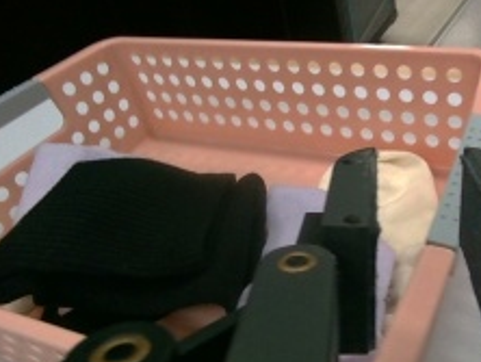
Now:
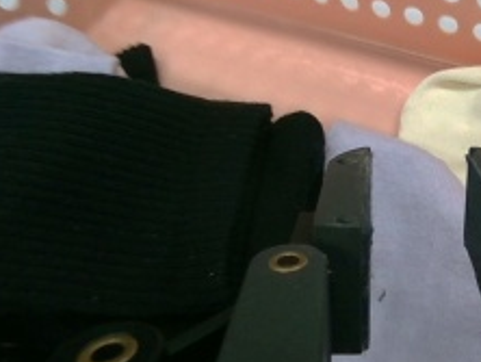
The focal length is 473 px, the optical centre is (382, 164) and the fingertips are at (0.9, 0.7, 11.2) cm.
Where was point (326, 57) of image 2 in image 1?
[274, 161]
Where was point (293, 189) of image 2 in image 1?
[245, 228]
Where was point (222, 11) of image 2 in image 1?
[208, 144]
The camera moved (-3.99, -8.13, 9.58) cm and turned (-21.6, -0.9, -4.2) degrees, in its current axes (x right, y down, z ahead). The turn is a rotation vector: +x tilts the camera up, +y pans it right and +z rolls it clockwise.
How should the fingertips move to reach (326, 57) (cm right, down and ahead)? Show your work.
Match in image 1: (274, 161)
Lens distortion: small
Without the rotation = (274, 161) rotated by (21.6, 0.9, 4.2) degrees = (281, -35)
Disparity in y = -35 - 57 = -92 px
Pixels from centre = -35 - 164 = -199 px
Depth = (focal length × move down - pixels from centre × move ahead) / disparity = (473 × (-8.13) - (-199) × 9.58) / (-92) = (-3845.49 - (-1906.42)) / (-92) = -1939.07 / (-92) = 21.1 cm
Right of the camera = (x - centre x) × depth / focal length = (326 - 382) × 21.1 / 473 = -2.5 cm
Down from the camera = (y - centre y) × depth / focal length = (57 - 164) × 21.1 / 473 = -4.8 cm
From the fingertips = (right, down, depth) - fingertips = (-2.5, -4.8, 21.1) - (0.9, 0.7, 11.2) = (-3.4, -5.5, 9.9) cm
Would closing now pinch that exact spot? no
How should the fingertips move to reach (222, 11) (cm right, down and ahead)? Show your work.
Match in image 1: (208, 144)
Lens distortion: small
Without the rotation = (208, 144) rotated by (21.6, 0.9, 4.2) degrees = (209, -60)
Disparity in y = -60 - 11 = -71 px
Pixels from centre = -60 - 164 = -224 px
Depth = (focal length × move down - pixels from centre × move ahead) / disparity = (473 × (-8.13) - (-224) × 9.58) / (-71) = (-3845.49 - (-2145.92)) / (-71) = -1699.57 / (-71) = 23.9 cm
Right of the camera = (x - centre x) × depth / focal length = (222 - 382) × 23.9 / 473 = -8.1 cm
Down from the camera = (y - centre y) × depth / focal length = (11 - 164) × 23.9 / 473 = -7.7 cm
From the fingertips = (right, down, depth) - fingertips = (-8.1, -7.7, 23.9) - (0.9, 0.7, 11.2) = (-9.0, -8.4, 12.7) cm
Would closing now pinch that exact spot? no
